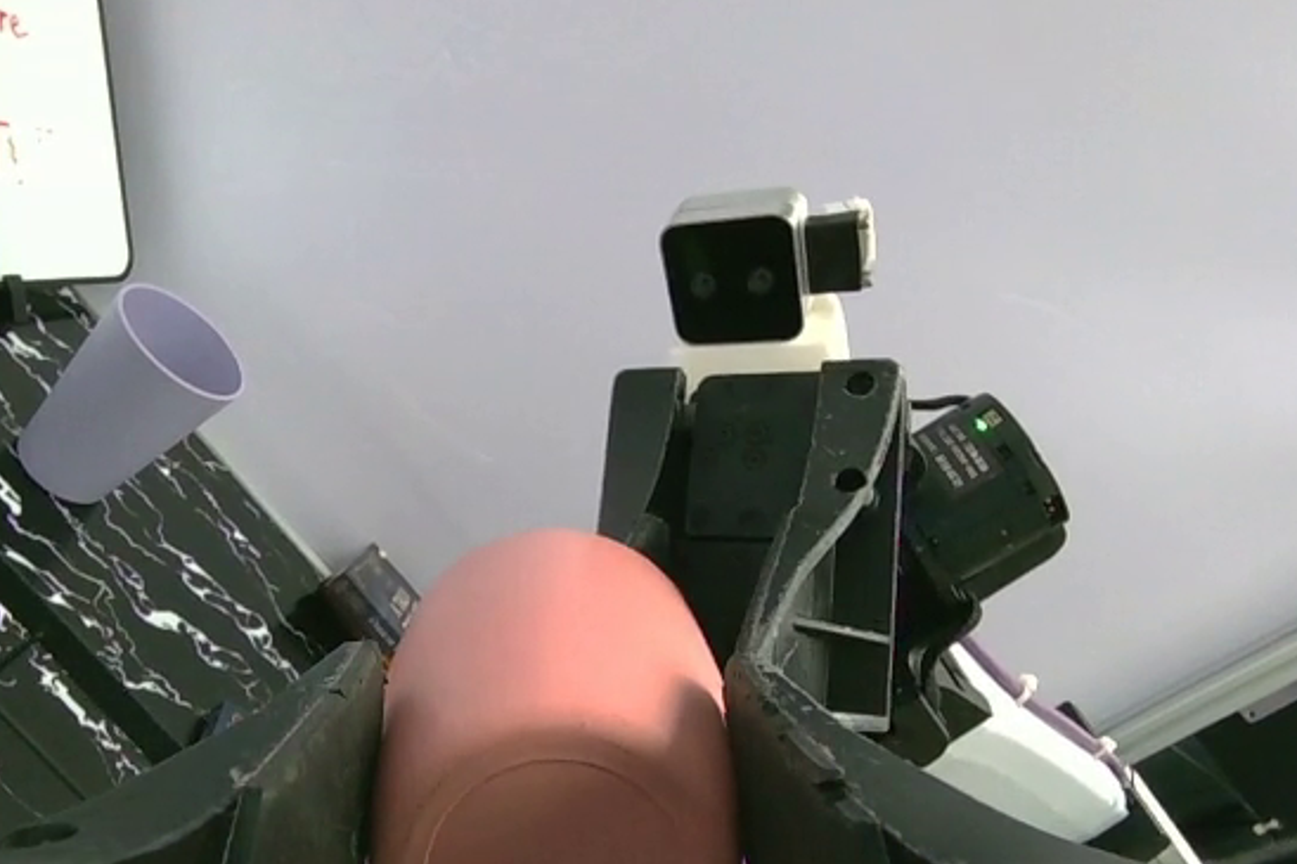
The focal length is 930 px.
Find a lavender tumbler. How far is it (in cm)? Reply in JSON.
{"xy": [152, 370], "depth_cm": 51.7}
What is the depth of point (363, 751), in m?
0.122
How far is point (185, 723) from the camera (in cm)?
54.9
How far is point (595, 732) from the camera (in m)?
0.127
